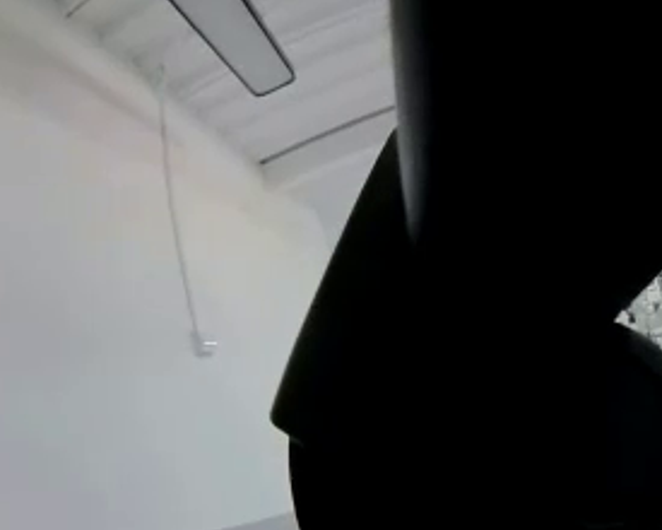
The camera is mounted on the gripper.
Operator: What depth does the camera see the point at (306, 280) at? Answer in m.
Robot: 2.79 metres
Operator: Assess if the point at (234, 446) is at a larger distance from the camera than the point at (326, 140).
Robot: no
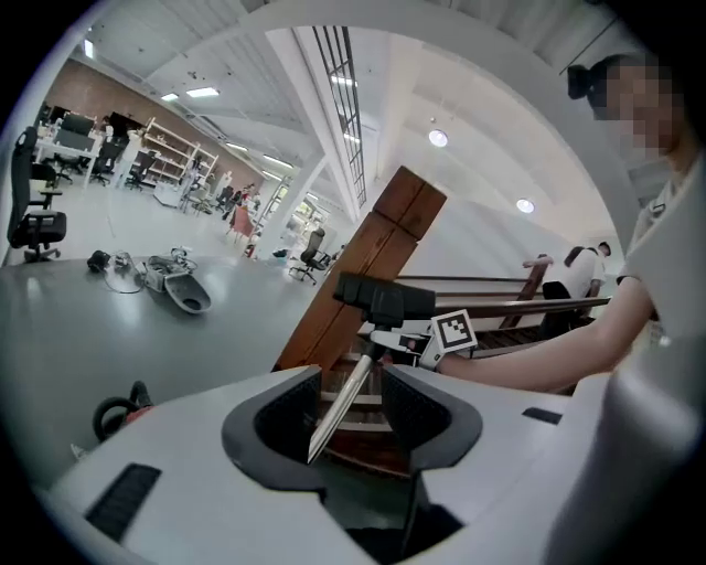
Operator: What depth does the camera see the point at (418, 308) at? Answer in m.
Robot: 0.35 metres
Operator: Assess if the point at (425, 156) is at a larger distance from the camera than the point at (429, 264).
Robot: yes
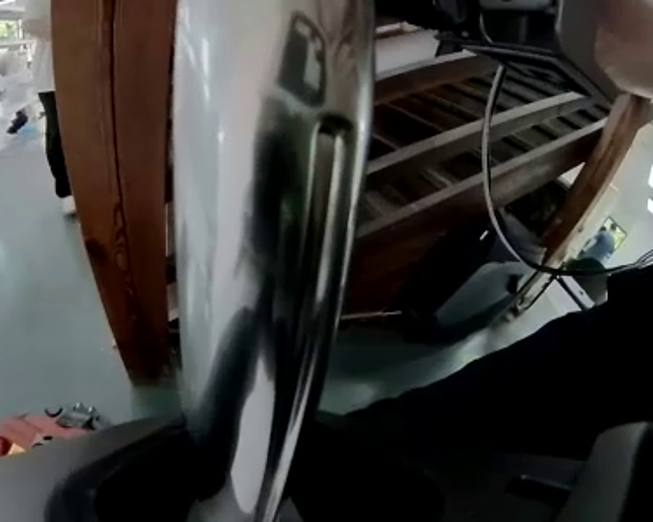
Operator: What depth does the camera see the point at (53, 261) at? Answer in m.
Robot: 0.86 metres
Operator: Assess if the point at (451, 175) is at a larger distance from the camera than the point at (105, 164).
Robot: yes
